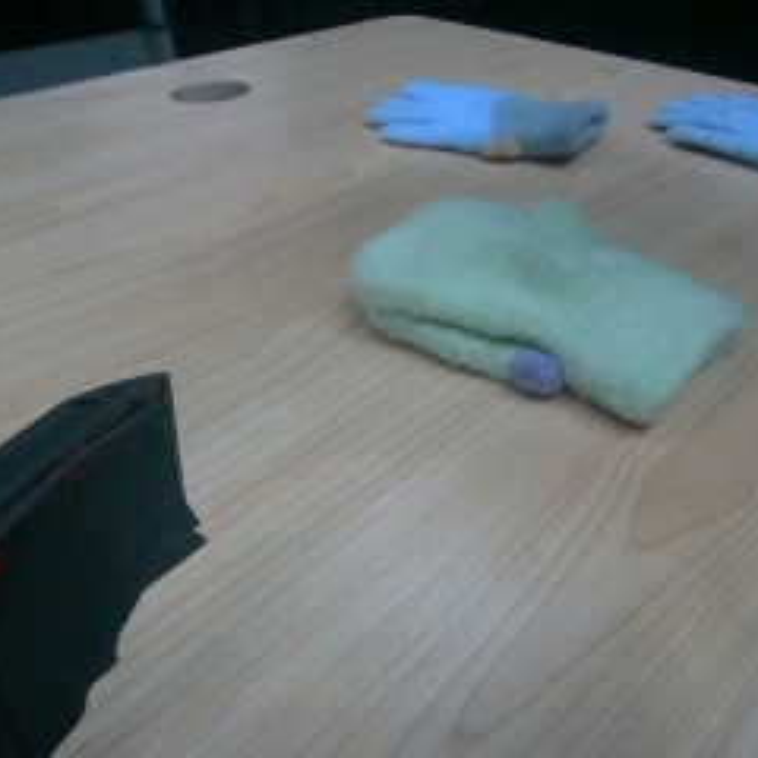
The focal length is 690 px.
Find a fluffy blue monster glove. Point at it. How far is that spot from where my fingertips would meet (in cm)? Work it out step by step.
Where the fingertips would meet: pixel (510, 425), depth: about 11.4 cm
Fluffy blue monster glove: pixel (472, 118), depth: about 36.0 cm
Forward = object depth - fingertip depth = 36.0 - 11.4 = 24.6 cm
Right of the fingertips: about 0.1 cm
Down from the fingertips: about -14.5 cm
Distance = sqrt(forward^2 + right^2 + down^2) = sqrt(24.6^2 + 0.1^2 + (-14.5)^2) = 28.6 cm
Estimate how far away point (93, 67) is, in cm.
148.3
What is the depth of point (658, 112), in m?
0.380
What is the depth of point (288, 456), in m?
0.180
